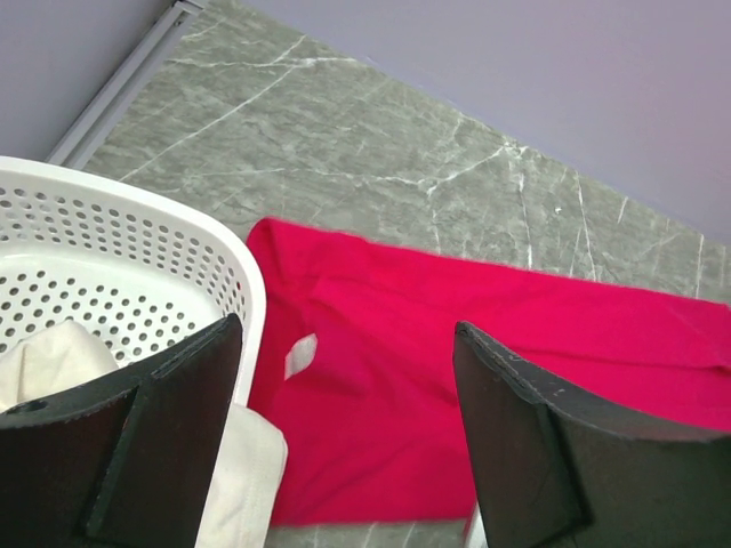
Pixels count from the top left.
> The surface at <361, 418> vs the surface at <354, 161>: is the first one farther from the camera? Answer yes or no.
No.
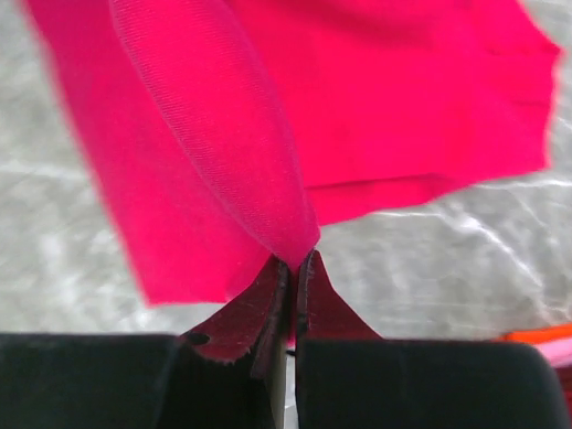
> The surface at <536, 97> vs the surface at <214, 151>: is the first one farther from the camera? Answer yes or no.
Yes.
